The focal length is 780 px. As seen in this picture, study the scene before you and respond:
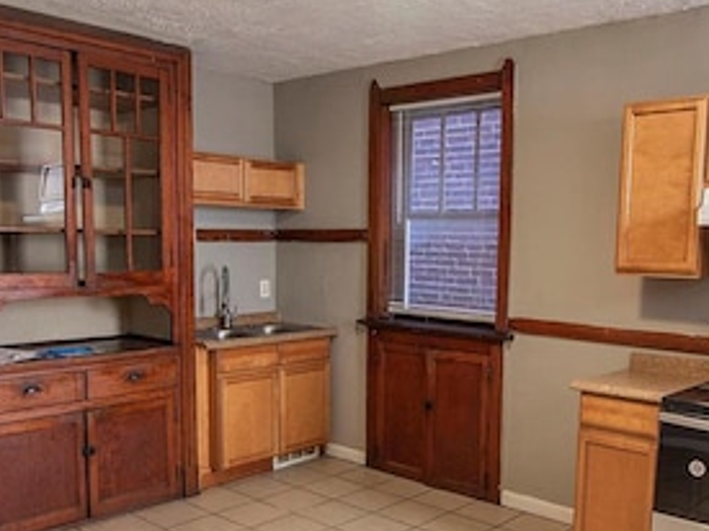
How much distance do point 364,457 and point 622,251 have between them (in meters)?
2.31

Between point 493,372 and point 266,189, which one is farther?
point 266,189

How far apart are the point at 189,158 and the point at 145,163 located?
0.23 m

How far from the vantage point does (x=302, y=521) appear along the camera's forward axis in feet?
13.0

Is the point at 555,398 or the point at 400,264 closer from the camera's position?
the point at 555,398

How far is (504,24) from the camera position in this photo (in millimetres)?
3885

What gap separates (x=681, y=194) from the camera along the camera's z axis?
125 inches

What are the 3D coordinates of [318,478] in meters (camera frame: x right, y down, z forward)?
(-0.21, 1.31, 4.71)

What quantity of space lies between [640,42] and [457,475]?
245 cm

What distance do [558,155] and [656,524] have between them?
1905 millimetres

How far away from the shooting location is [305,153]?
5264 millimetres

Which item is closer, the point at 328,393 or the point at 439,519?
the point at 439,519

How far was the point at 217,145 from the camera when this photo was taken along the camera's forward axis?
5.13 meters

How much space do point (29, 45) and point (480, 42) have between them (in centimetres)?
220

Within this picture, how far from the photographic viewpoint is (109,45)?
407cm

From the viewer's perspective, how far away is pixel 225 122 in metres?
5.18

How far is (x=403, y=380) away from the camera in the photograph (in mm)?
4660

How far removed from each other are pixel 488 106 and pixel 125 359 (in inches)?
93.4

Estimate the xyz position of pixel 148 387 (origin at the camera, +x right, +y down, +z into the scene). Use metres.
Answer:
(-1.09, 0.67, 4.19)

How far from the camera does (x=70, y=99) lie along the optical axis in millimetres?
3947

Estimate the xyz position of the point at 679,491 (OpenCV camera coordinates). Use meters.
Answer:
(1.23, 0.85, 2.82)
